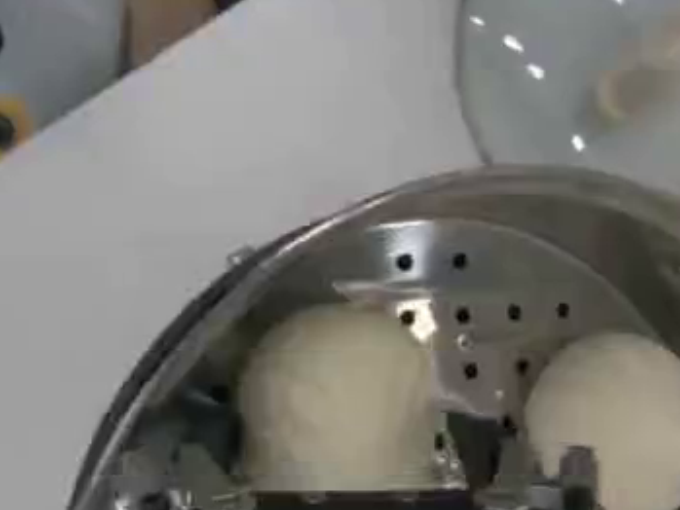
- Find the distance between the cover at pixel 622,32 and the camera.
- 49.6 cm
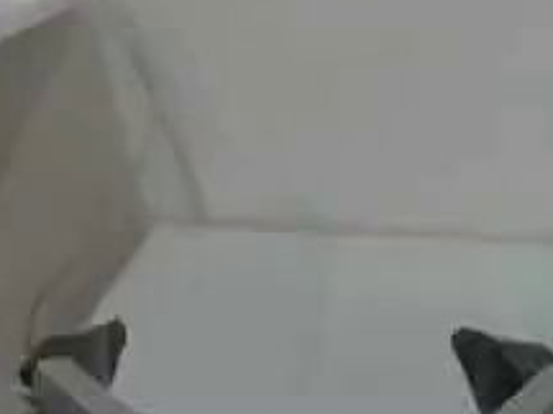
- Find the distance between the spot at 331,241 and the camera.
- 68.1 cm
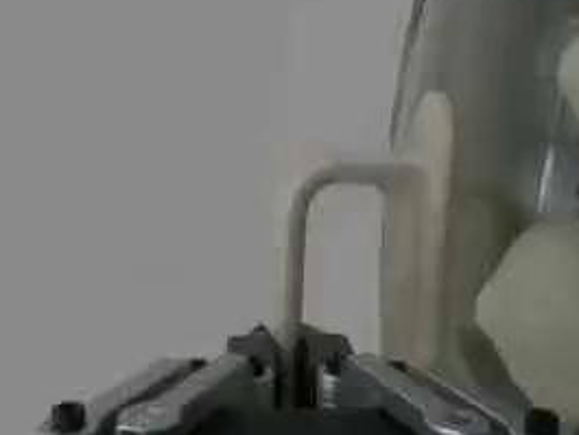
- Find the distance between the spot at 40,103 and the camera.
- 49.8 cm
